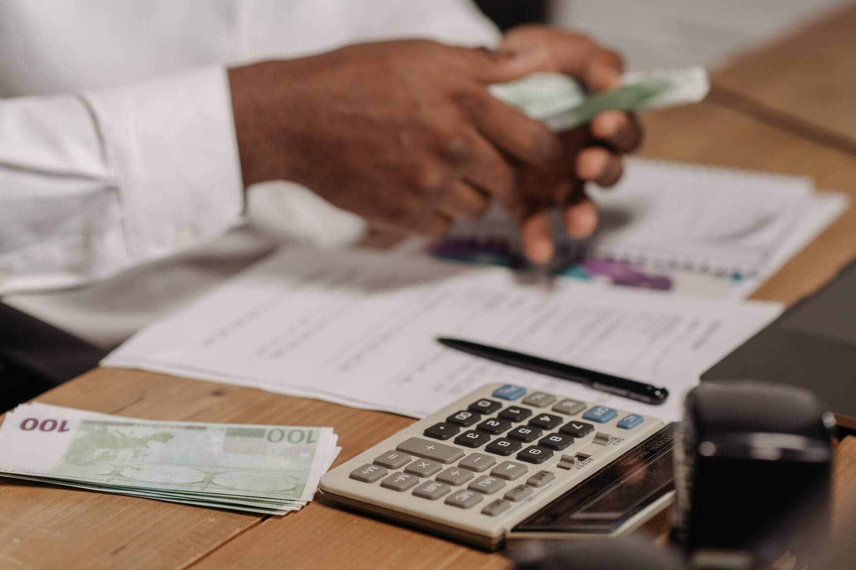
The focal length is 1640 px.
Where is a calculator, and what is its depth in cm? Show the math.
Position in the image: (514, 471)
Opposite edges: (318, 483), (672, 462)
Span in the image = sqrt((672 - 318)**2 + (483 - 462)**2) = 355 px
Physical span ~ 13.1 cm
Depth = focal length * physical span / span in the image = 1640 * 13.1 / 355 = 60.5 cm
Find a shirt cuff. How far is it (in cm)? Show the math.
Position in the image: (172, 159)
Opposite edges: (165, 77), (180, 249)
Span in the image = sqrt((180 - 165)**2 + (249 - 77)**2) = 173 px
Physical span ~ 8.3 cm
Depth = focal length * physical span / span in the image = 1640 * 8.3 / 173 = 78.7 cm
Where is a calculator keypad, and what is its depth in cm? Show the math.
Position in the image: (492, 452)
Opposite edges: (354, 484), (641, 417)
Span in the image = sqrt((641 - 354)**2 + (484 - 417)**2) = 295 px
Physical span ~ 11.1 cm
Depth = focal length * physical span / span in the image = 1640 * 11.1 / 295 = 61.7 cm
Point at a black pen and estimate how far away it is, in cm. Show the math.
Position in the image: (563, 370)
Opposite edges: (437, 339), (664, 398)
Span in the image = sqrt((664 - 437)**2 + (398 - 339)**2) = 235 px
Physical span ~ 10.1 cm
Depth = focal length * physical span / span in the image = 1640 * 10.1 / 235 = 70.5 cm
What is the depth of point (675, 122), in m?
1.094
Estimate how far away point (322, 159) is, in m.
0.805
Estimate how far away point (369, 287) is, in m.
0.816
